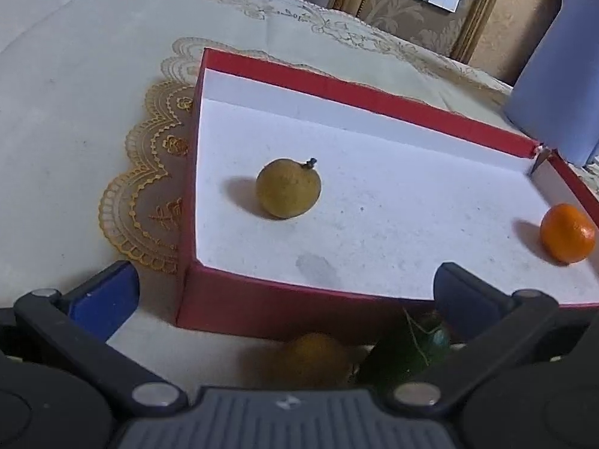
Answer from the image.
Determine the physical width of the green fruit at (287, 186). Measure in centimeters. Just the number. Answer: 3.0
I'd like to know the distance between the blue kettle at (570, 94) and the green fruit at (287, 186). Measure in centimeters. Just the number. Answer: 43.9
